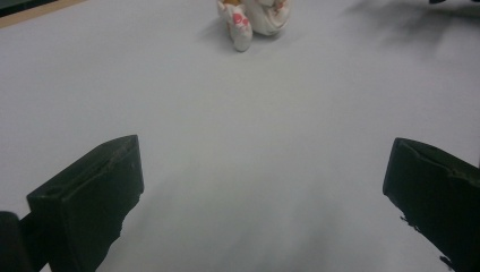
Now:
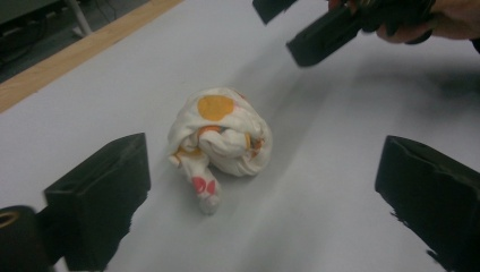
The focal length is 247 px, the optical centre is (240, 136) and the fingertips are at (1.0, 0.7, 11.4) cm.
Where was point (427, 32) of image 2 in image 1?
out of view
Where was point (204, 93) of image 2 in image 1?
out of view
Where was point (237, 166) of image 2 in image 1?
[264, 19]
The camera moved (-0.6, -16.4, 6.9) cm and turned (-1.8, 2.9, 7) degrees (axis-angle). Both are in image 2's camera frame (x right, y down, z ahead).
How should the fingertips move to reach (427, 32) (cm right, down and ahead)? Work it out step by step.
Same point in image 1: out of view, so can't triangulate
Estimated depth ≈ 23.8 cm
Right of the camera ≈ 18.3 cm
Down from the camera ≈ -10.2 cm
Offset = (right, down, depth) - fingertips = (18.3, -10.2, 23.8) - (1.0, 0.7, 11.4) = (17.3, -10.9, 12.4) cm
Would the fingertips close on that exact spot? no
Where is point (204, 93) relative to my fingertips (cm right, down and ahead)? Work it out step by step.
Same point in image 1: out of view, so can't triangulate
Estimated depth ≈ 19.8 cm
Right of the camera = (x - centre x) * depth / focal length = (204 - 240) * 19.8 / 247 = -2.9 cm
Down from the camera = (y - centre y) * depth / focal length = (93 - 136) * 19.8 / 247 = -3.4 cm
Offset = (right, down, depth) - fingertips = (-2.9, -3.4, 19.8) - (1.0, 0.7, 11.4) = (-3.9, -4.1, 8.4) cm
Would the fingertips close on that exact spot? no
